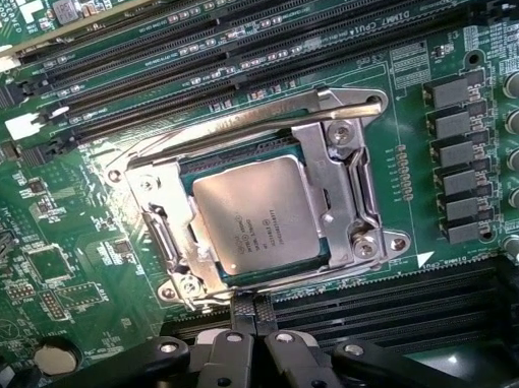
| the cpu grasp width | 4 centimeters |
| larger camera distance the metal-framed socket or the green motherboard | the green motherboard |
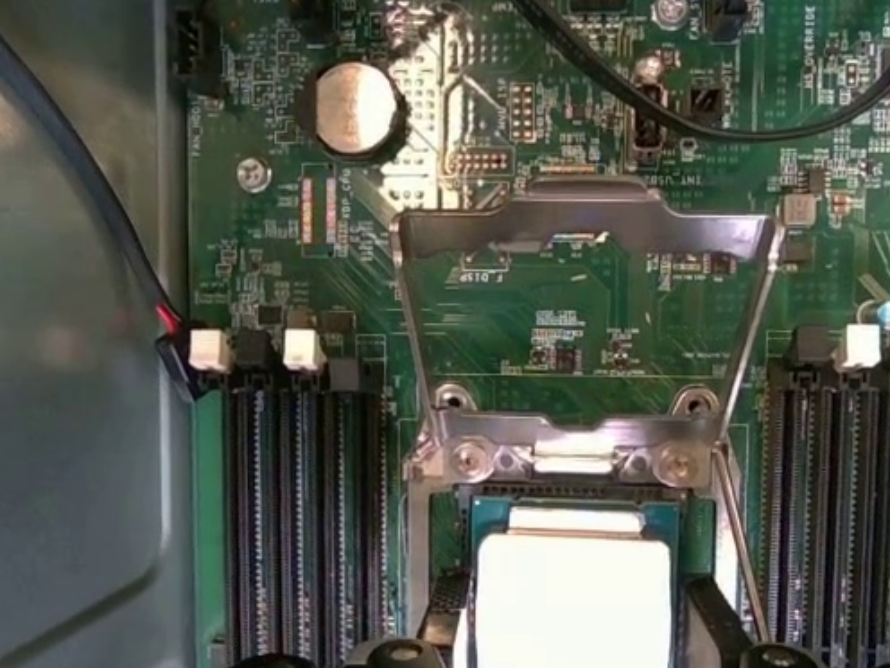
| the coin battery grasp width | 2 centimeters |
